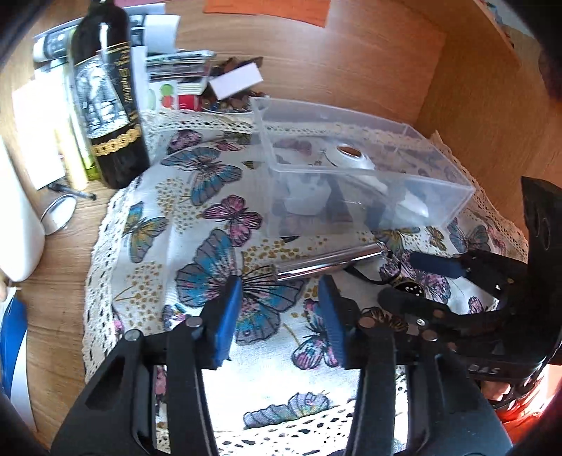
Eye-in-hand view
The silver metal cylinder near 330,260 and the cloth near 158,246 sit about 13.8 centimeters from each other.
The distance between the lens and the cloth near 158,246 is 15.2 centimeters.
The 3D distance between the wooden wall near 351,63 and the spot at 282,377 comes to 47.9 centimeters.
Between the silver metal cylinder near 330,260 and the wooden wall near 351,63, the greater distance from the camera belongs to the wooden wall.
